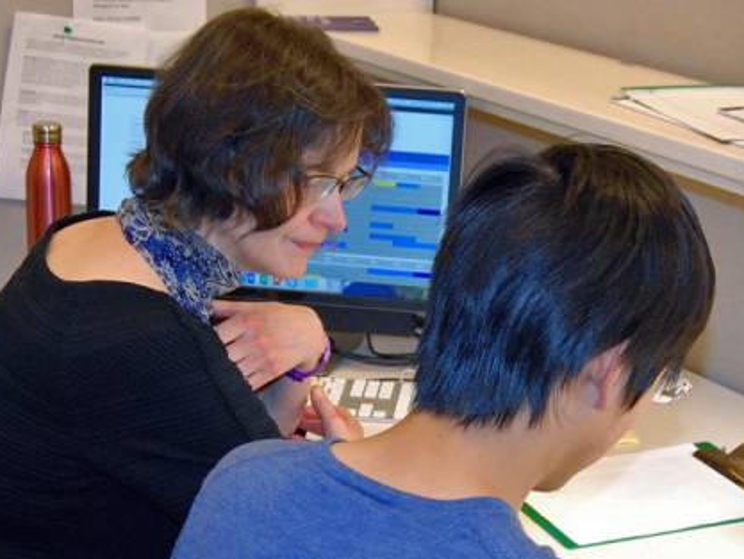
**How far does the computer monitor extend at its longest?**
Around 1.4 ft

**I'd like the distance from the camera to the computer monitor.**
Around 8.5 ft

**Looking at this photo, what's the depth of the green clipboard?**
Around 7.2 ft

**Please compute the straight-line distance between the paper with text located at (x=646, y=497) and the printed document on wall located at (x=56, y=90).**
Around 3.2 ft

